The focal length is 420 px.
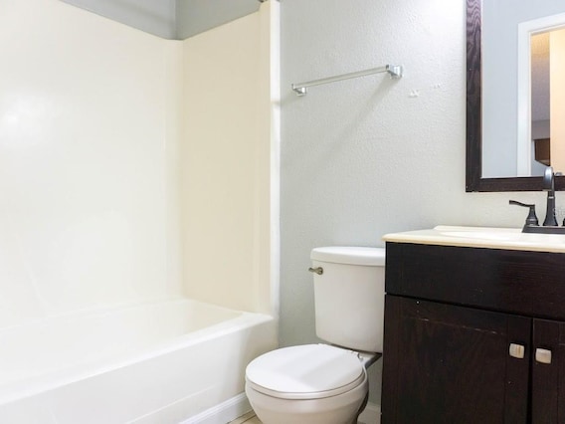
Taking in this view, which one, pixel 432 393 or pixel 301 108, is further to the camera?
pixel 301 108

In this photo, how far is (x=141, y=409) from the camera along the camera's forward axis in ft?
5.17

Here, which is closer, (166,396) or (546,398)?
(546,398)

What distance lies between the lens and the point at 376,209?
1839 millimetres

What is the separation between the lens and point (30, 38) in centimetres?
202

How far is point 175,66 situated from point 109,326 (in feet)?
5.14

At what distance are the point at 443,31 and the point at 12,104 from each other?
1918 millimetres

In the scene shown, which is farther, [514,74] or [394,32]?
[394,32]

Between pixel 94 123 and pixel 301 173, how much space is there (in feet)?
3.74

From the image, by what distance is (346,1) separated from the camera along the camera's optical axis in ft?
6.33

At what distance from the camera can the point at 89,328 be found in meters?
2.11

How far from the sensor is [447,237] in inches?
48.5

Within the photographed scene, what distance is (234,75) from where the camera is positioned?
2342mm

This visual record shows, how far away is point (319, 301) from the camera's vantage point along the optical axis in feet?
5.83

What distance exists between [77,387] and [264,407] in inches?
24.3

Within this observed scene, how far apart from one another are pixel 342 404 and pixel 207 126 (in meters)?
1.71

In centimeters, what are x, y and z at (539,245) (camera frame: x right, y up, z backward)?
(63, -8, -104)

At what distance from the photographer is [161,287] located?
2546 millimetres

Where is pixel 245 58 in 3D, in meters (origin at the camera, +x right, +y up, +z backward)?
(-0.20, 0.83, -2.29)

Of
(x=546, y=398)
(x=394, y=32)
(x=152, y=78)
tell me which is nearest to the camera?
(x=546, y=398)

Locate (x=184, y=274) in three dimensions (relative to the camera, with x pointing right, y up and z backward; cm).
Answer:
(-61, -38, -262)

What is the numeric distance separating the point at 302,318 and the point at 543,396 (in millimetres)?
1201

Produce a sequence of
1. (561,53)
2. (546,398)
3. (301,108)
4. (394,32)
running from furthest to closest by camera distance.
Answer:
(301,108), (394,32), (561,53), (546,398)
